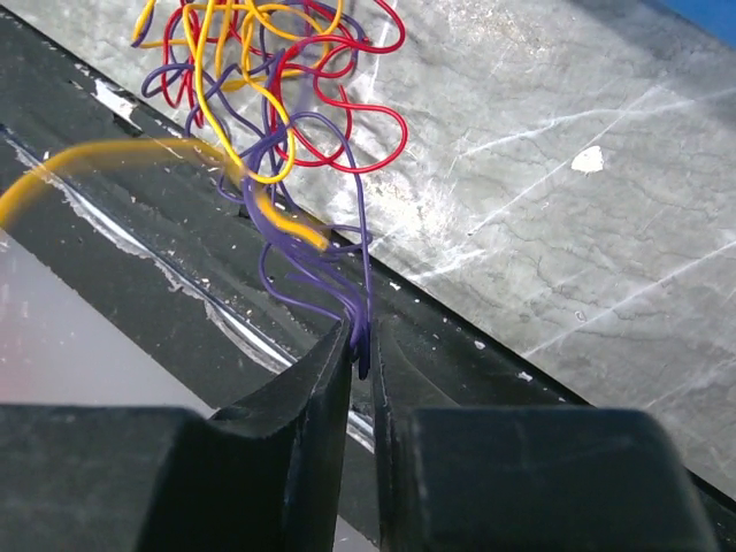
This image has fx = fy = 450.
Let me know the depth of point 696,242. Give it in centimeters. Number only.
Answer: 14
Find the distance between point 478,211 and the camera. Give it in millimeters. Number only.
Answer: 169
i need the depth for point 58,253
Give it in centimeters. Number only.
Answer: 26
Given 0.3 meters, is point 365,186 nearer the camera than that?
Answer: Yes
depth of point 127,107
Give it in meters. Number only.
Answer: 0.23
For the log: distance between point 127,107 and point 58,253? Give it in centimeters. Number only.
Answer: 10
